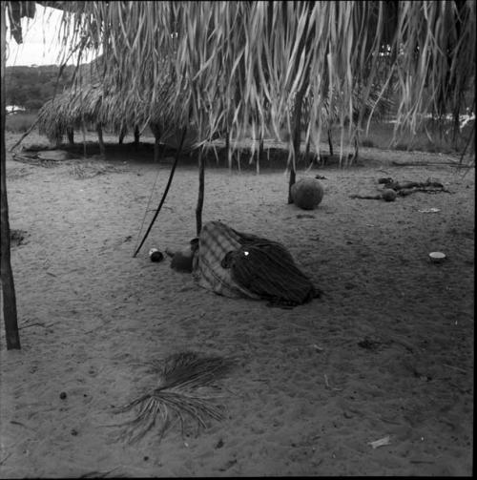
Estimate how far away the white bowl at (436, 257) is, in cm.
503.1
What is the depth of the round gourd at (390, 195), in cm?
765.6
